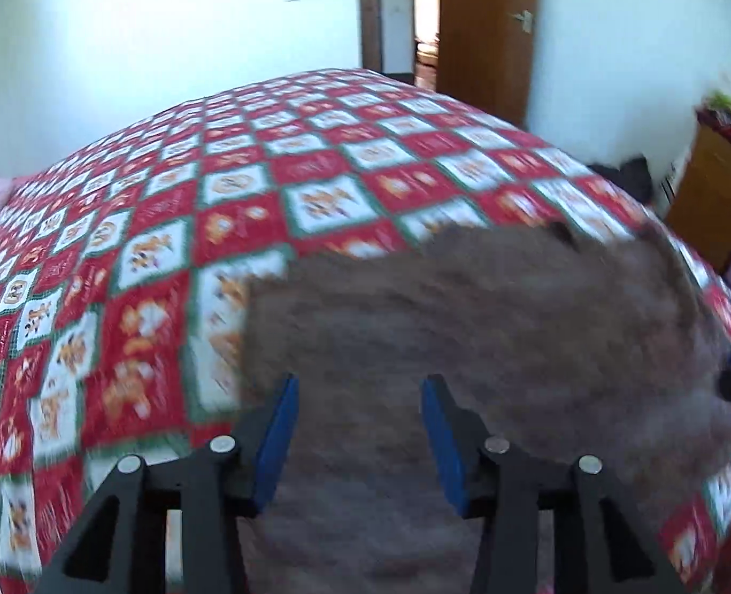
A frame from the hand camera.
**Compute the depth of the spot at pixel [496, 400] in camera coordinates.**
154 millimetres

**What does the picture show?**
A two-fingered gripper is over a brown cloth laid on a red, white and green checked cover with cartoon-like figures, with a wooden door in the background.

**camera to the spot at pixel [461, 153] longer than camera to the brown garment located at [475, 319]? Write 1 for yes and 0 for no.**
1

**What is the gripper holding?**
The gripper isn't holding anything.

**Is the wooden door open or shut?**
Open

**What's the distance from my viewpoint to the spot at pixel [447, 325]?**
189 millimetres

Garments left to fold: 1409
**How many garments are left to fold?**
There are 1409 garments left to fold.

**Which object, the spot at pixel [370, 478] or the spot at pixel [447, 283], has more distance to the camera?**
the spot at pixel [447, 283]

